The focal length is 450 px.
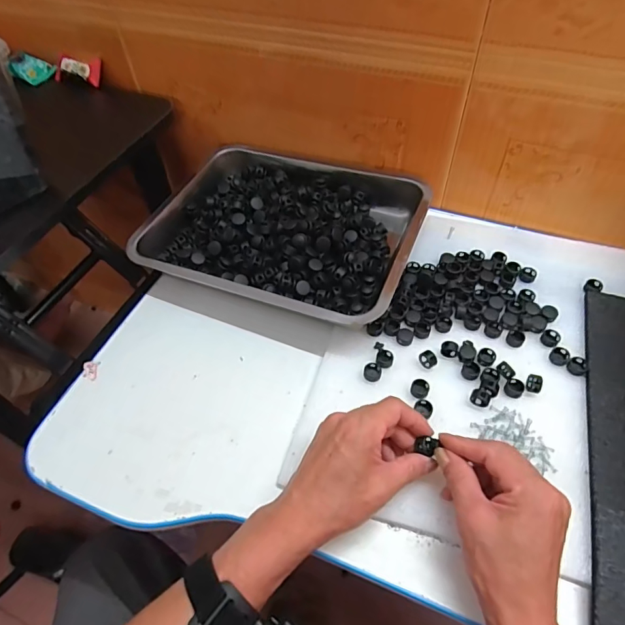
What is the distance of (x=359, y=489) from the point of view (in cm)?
33.2

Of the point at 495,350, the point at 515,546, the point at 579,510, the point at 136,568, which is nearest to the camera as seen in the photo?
the point at 515,546

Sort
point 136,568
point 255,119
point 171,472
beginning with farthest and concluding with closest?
point 255,119 → point 136,568 → point 171,472

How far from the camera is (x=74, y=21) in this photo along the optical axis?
2.030 feet

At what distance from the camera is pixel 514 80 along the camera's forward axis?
0.457 m

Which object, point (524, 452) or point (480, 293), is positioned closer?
point (524, 452)

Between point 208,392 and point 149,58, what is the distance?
0.461m

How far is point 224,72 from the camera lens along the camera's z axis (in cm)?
58.4

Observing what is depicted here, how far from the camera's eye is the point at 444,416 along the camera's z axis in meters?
0.417

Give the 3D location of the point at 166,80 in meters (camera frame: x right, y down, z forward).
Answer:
(-0.201, -0.318, 0.618)

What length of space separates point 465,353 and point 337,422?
0.168 m

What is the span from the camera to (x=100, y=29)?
61.1cm

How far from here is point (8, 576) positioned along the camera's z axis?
95.5 centimetres

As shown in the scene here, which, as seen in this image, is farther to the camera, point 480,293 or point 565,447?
point 480,293

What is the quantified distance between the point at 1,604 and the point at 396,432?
1.049 metres

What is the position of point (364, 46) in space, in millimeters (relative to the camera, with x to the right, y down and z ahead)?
(56, -289, 489)

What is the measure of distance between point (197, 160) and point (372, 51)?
0.313 metres

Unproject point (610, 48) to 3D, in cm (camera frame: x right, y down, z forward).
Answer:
(27.0, -24.0, 40.9)

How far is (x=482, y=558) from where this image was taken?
30.4cm

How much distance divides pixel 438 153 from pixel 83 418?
0.496 m

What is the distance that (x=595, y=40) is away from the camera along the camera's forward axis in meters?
0.408

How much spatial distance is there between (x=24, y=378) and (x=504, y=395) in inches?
43.47

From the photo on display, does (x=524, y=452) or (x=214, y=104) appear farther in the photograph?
(x=214, y=104)
